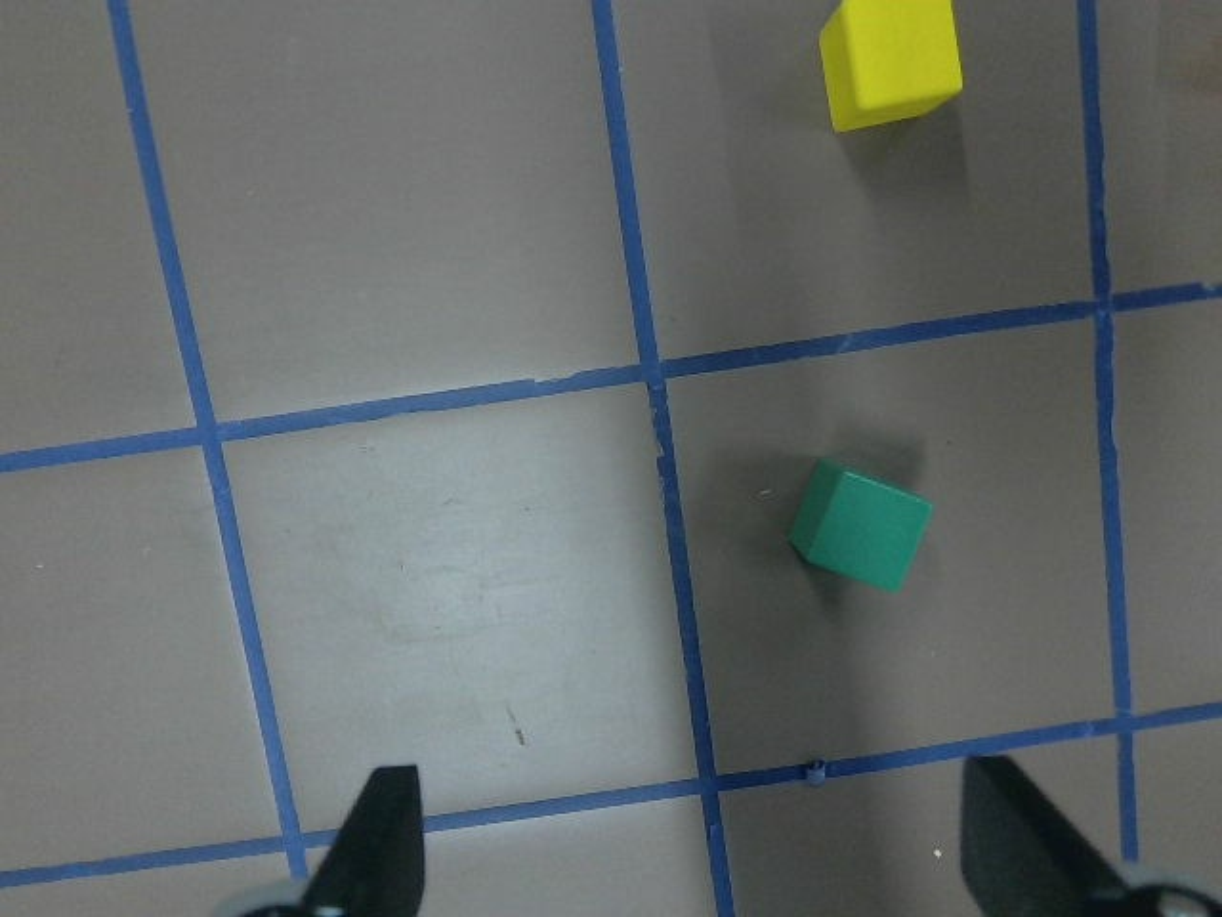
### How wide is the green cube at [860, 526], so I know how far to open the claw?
6.1 centimeters

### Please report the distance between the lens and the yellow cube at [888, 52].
40.7 centimeters

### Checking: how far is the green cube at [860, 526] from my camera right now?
44.2 centimeters

